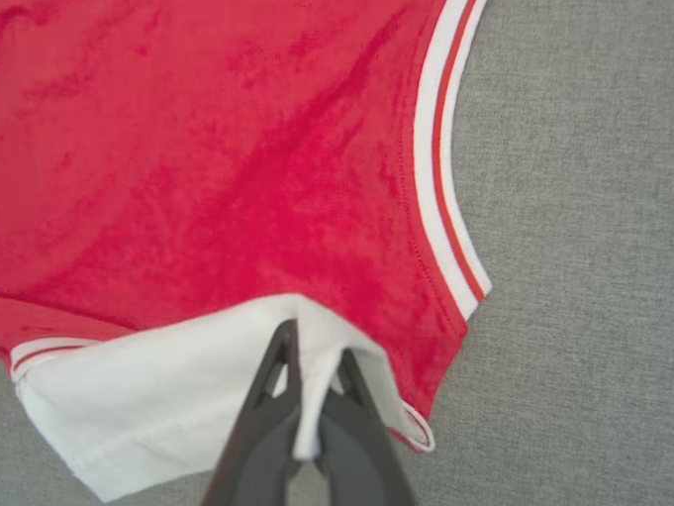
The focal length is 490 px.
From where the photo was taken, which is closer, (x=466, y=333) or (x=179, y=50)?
(x=466, y=333)

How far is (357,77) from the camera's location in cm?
22.0

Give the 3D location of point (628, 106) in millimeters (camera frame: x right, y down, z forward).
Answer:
(115, -58, 208)

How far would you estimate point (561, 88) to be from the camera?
21.3 centimetres

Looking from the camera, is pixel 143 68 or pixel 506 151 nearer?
pixel 506 151

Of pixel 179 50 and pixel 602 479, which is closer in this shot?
pixel 602 479

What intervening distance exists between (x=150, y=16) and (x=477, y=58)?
0.158 m

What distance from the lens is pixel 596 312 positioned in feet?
0.638

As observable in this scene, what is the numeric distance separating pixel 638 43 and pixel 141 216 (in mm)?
225

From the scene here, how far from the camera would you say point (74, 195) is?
0.752 ft

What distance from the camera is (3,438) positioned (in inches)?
8.87

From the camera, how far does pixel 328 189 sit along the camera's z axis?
214mm

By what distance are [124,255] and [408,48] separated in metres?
0.158

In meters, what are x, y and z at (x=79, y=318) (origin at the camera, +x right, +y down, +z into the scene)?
(-0.122, 0.031, 0.217)

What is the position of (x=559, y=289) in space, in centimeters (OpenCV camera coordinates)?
(8.6, 1.5, 19.7)

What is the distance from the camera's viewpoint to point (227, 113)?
22.3 cm

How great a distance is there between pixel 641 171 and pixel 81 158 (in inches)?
9.72

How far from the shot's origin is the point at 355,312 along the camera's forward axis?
20.2 centimetres

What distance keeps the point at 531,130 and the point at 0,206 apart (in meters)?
0.254

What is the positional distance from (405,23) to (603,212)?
0.372ft

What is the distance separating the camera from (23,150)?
237mm
